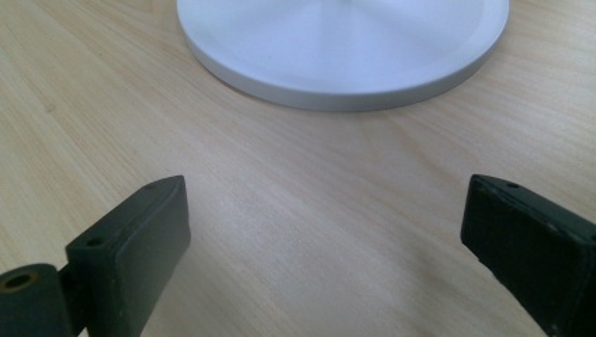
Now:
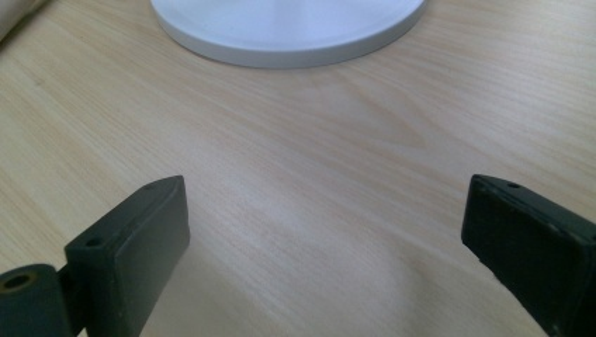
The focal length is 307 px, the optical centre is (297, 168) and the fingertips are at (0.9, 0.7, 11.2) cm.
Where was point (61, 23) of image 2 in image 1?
[79, 35]
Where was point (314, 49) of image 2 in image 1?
[365, 94]
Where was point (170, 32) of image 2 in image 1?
[199, 57]
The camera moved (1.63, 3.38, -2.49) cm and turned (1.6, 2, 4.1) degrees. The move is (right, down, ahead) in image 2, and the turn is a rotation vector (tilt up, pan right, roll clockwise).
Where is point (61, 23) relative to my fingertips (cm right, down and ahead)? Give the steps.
In image 1: (79, 35)
Lens distortion: small
Corrected for the turn = (79, 35) rotated by (-1.6, -2, -4.1) degrees = (56, 58)
Shift in y = 58 - 23 = 35 px
Pixels from centre = 58 - 168 = -110 px
Depth = (focal length × move down - pixels from centre × move ahead) / shift = (307 × 3.38 - (-110) × (-2.49)) / 35 = (1037.66 - 273.9) / 35 = 763.76 / 35 = 21.8 cm
Right of the camera ≈ -16.9 cm
Down from the camera ≈ -10.4 cm
Offset = (right, down, depth) - fingertips = (-16.9, -10.4, 21.8) - (0.9, 0.7, 11.2) = (-17.8, -11.1, 10.6) cm
Between the fingers? no
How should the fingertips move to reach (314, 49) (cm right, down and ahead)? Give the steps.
In image 1: (365, 94)
Lens distortion: small
Corrected for the turn = (365, 94) rotated by (-1.6, -2, -4.1) degrees = (348, 99)
Shift in y = 99 - 49 = 50 px
Pixels from centre = 99 - 168 = -69 px
Depth = (focal length × move down - pixels from centre × move ahead) / shift = (307 × 3.38 - (-69) × (-2.49)) / 50 = (1037.66 - 171.81) / 50 = 865.85 / 50 = 17.3 cm
Right of the camera = (x - centre x) × depth / focal length = (314 - 297) × 17.3 / 307 = 1.0 cm
Down from the camera = (y - centre y) × depth / focal length = (49 - 168) × 17.3 / 307 = -6.7 cm
Offset = (right, down, depth) - fingertips = (1.0, -6.7, 17.3) - (0.9, 0.7, 11.2) = (0.1, -7.4, 6.1) cm
Between the fingers? no
